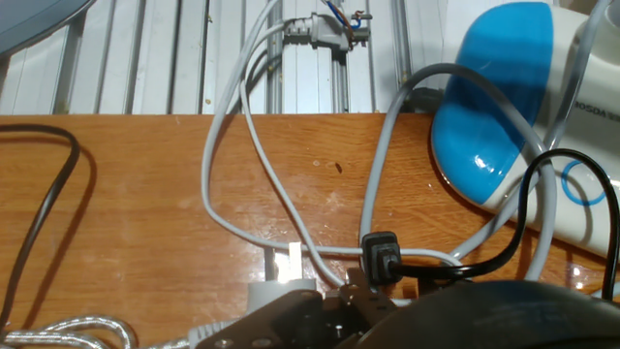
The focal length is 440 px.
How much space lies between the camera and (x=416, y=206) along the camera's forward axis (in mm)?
271

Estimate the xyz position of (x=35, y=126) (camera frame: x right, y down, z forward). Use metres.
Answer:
(-0.168, -0.030, 0.262)

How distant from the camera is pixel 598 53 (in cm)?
27.0

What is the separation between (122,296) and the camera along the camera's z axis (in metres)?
0.246

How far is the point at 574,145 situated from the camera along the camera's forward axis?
25.0cm

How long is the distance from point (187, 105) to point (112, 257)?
0.351ft

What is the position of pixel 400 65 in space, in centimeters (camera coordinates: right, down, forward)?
(5.9, -7.8, 30.9)

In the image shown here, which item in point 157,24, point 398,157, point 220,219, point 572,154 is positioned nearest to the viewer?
point 572,154

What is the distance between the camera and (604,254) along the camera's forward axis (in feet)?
0.827

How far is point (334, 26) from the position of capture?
297 millimetres

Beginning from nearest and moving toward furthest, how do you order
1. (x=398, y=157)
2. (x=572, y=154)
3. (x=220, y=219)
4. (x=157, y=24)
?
1. (x=572, y=154)
2. (x=220, y=219)
3. (x=398, y=157)
4. (x=157, y=24)

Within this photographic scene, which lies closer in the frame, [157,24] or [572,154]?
[572,154]

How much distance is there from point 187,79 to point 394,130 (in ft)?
0.474

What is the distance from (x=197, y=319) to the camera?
24.4 centimetres

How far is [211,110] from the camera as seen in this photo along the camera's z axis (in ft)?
0.962

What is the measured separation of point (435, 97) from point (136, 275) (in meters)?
0.220

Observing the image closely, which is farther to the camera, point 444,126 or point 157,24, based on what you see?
point 157,24

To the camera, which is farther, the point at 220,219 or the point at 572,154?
the point at 220,219

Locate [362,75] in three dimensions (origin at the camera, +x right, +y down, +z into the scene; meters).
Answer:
(0.032, -0.070, 0.305)

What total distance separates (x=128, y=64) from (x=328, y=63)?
138 millimetres

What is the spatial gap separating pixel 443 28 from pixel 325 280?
20.0 centimetres

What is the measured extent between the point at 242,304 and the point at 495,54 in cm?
21.8

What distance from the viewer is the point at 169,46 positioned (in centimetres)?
30.8
